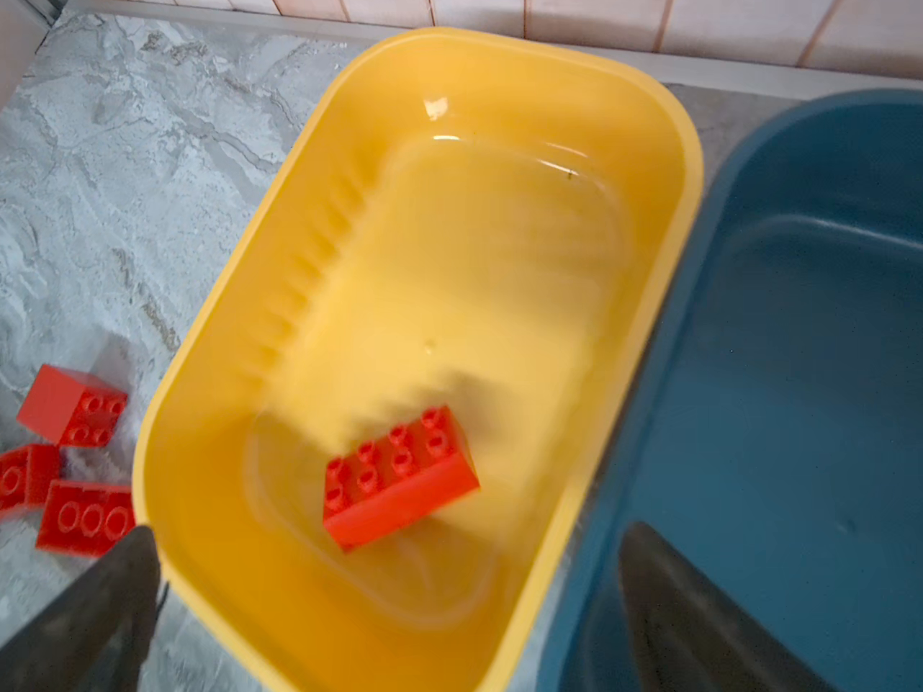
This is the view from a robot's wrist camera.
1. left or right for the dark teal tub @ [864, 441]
I'd say right.
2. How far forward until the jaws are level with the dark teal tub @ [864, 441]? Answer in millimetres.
Something like 72 millimetres.
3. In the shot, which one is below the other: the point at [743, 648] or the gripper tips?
In the shot, the point at [743, 648] is below the gripper tips.
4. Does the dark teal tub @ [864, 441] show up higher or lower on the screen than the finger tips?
In the 2D image, the dark teal tub @ [864, 441] appears higher than the finger tips.
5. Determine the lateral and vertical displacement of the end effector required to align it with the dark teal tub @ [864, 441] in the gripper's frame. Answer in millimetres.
Go 172 millimetres right and 41 millimetres down.
